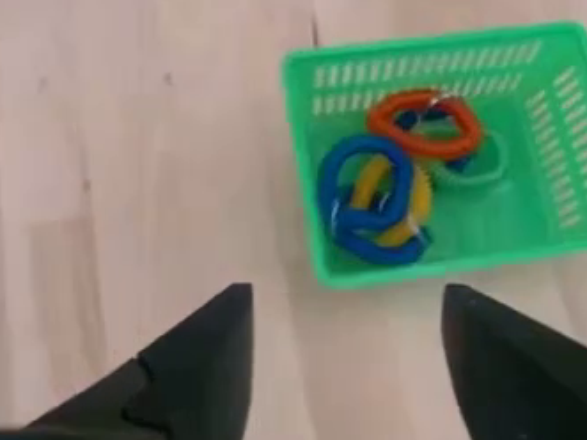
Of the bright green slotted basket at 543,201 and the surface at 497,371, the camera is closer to the surface at 497,371.
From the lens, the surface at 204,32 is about 0.333 meters away.
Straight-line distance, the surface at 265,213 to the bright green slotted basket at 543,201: 0.152 meters.
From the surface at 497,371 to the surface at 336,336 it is 0.210 meters.
